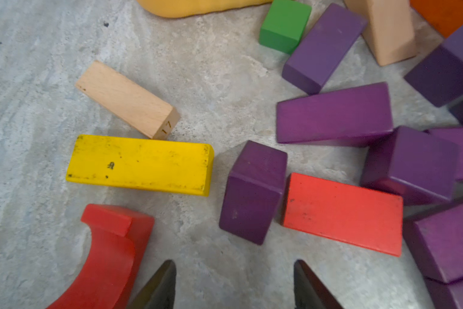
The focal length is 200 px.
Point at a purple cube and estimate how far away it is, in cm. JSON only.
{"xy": [252, 192], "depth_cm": 10.7}
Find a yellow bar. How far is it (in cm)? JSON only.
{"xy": [139, 164], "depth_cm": 12.5}
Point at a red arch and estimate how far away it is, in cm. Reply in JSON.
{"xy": [100, 266], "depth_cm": 11.3}
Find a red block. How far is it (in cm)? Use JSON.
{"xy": [343, 214], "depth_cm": 11.0}
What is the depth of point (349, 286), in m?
0.114
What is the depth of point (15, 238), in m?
0.135
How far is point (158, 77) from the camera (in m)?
0.158
